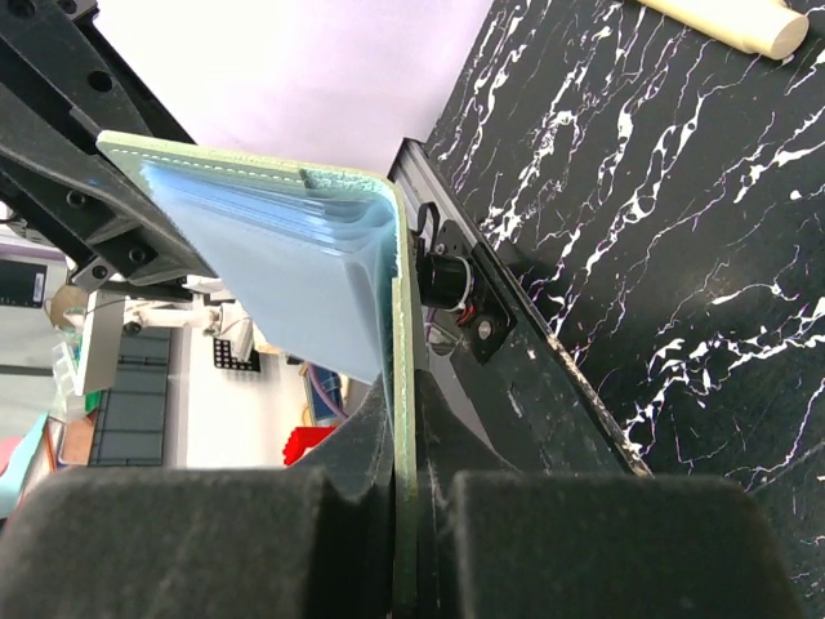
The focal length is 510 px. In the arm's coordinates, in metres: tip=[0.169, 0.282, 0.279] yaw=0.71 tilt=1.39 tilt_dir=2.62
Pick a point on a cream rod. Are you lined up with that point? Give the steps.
Cream rod: pixel (722, 19)
Going straight down, the gripper lands: right of the picture
Offset right in the picture ≈ 0.008 m (measured in the arm's xy plane; from this camera angle, the point appears left of the landing spot)
Offset up in the picture ≈ 0.265 m
Picture right, in the arm's axes = (cos(yaw), sin(yaw)) = (cos(0.71), sin(0.71)) = (0.758, 0.652)
Picture up, in the arm's axes = (-sin(yaw), cos(yaw)) = (-0.652, 0.758)
Move = offset right · picture right + offset up · picture up = 0.008 · (0.758, 0.652) + 0.265 · (-0.652, 0.758) = (-0.167, 0.206) m
Target = tip + move = (0.169, 0.282) + (-0.167, 0.206) = (0.002, 0.488) m
Length of the move = √((-0.167)² + 0.206²) = 0.265 m
Lined up (within 0.02 m)? 0.265 ≥ 0.02, so no
